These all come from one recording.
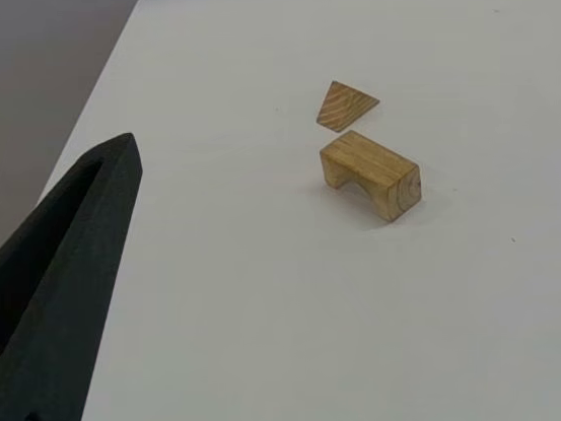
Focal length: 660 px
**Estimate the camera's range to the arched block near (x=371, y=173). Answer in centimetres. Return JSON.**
{"estimate_cm": 39.3}

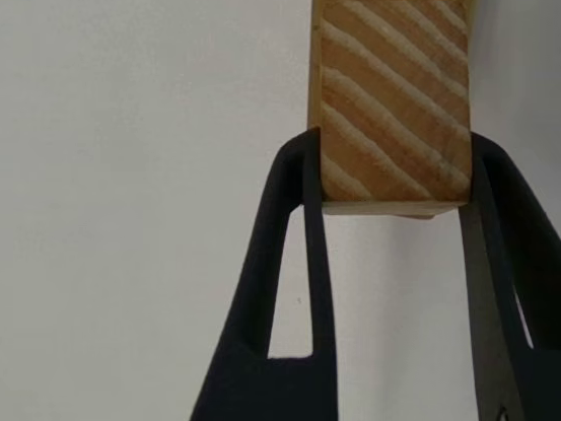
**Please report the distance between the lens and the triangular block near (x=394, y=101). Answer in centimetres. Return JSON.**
{"estimate_cm": 10.5}

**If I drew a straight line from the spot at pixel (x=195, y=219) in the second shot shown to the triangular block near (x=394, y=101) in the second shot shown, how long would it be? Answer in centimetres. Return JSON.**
{"estimate_cm": 11.9}

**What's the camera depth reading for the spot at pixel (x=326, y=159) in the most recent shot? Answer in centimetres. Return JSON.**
{"estimate_cm": 10.7}

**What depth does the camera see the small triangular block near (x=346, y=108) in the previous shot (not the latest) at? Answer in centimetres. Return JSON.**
{"estimate_cm": 49.5}

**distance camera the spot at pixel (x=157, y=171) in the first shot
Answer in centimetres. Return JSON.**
{"estimate_cm": 48.4}

